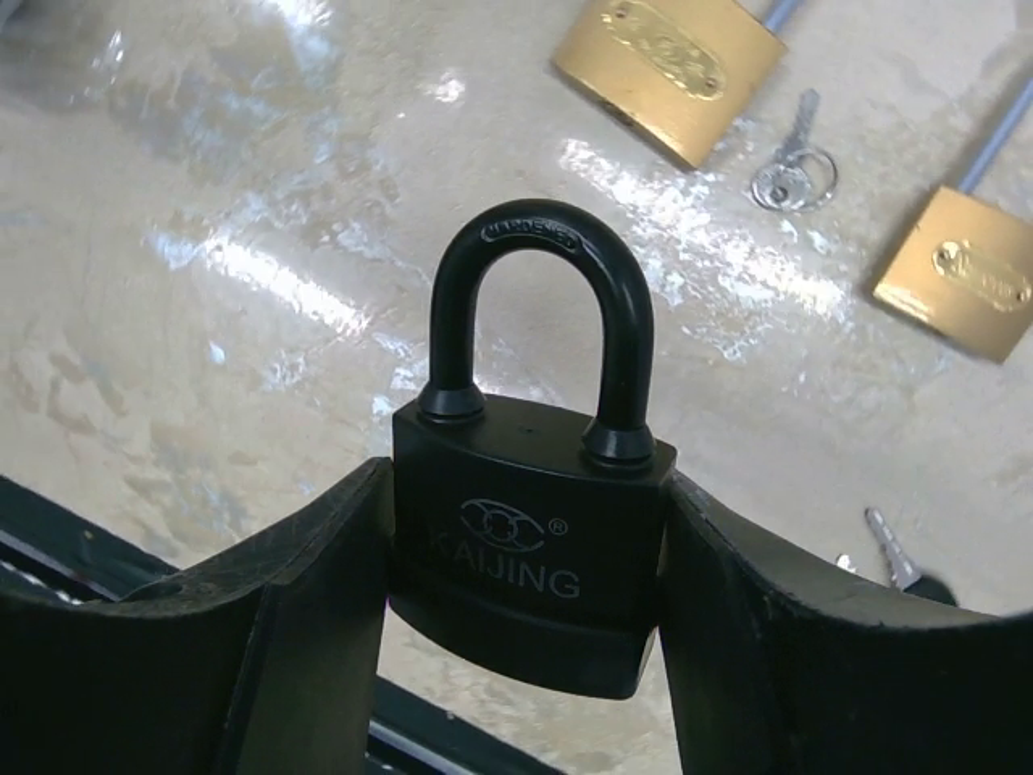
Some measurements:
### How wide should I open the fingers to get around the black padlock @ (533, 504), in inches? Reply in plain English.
The width across the black padlock @ (533, 504) works out to 2.1 in.

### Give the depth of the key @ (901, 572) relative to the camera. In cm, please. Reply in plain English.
The z-distance from the camera to the key @ (901, 572) is 26.8 cm.

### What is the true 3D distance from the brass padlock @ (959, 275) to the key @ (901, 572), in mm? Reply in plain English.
The key @ (901, 572) lies at a distance from the brass padlock @ (959, 275) of about 125 mm.

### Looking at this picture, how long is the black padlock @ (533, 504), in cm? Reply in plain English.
The estimate for the length of the black padlock @ (533, 504) is 8.8 cm.

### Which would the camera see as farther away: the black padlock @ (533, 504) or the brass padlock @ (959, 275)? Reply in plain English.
Of the black padlock @ (533, 504) and the brass padlock @ (959, 275), the one sitting further away is the brass padlock.

